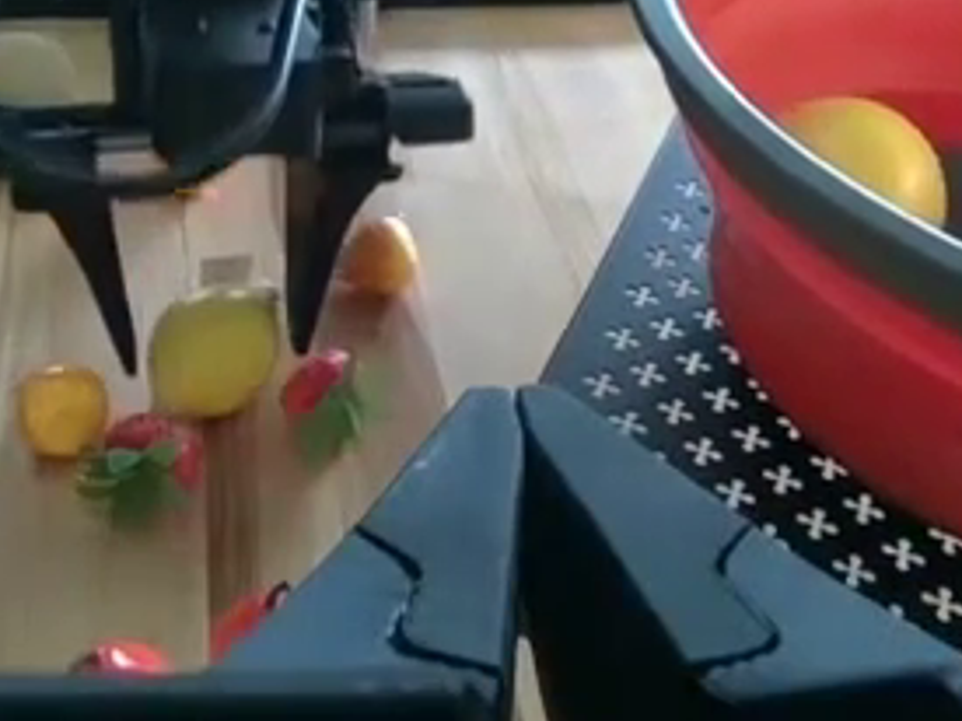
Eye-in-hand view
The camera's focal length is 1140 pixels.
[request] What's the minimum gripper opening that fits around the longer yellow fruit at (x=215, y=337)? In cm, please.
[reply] ~4.5 cm
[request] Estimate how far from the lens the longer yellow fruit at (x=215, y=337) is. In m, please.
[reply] ~0.392 m
